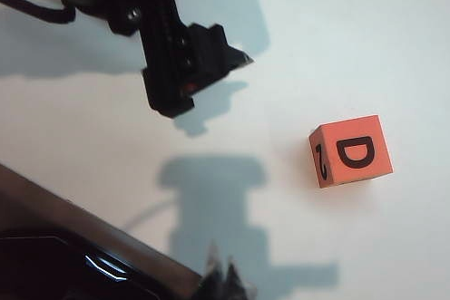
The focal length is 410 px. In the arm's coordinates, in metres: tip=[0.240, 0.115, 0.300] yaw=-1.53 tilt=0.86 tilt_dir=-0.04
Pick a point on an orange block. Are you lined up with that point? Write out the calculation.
Orange block: pixel (352, 150)
Going straight down, the gripper lands at: (221, 249)
Offset right in the picture ≈ 0.103 m
Offset up in the picture ≈ 0.082 m
Picture right, in the arm's axes = (cos(yaw), sin(yaw)) = (cos(-1.53), sin(-1.53)) = (0.041, -0.999)
Picture up, in the arm's axes = (-sin(yaw), cos(yaw)) = (0.999, 0.041)
Move = offset right × picture right + offset up × picture up = 0.103 × (0.041, -0.999) + 0.082 × (0.999, 0.041) = (0.086, -0.100) m
Target = tip + move = (0.240, 0.115) + (0.086, -0.100) = (0.326, 0.015) m
Length of the move = √(0.086² + (-0.100)²) = 0.132 m
Lined up (within 0.02 m)? 0.132 ≥ 0.02, so no
